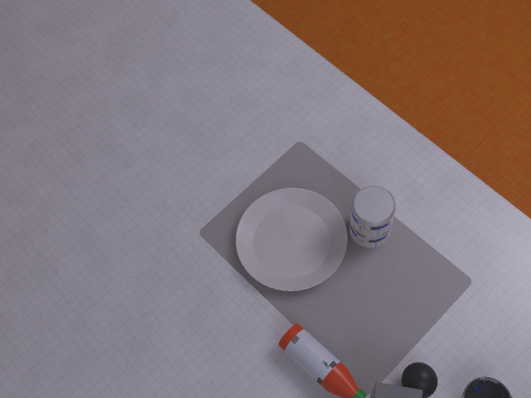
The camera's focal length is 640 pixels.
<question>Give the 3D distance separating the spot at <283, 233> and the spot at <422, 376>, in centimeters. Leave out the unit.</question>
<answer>35</answer>
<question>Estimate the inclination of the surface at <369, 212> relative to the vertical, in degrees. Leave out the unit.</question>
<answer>90</answer>
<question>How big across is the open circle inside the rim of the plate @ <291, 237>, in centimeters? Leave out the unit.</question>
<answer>20</answer>
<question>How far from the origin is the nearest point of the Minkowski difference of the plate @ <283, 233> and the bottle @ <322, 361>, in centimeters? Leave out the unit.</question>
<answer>6</answer>
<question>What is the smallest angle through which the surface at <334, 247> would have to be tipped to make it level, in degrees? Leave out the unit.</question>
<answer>29</answer>
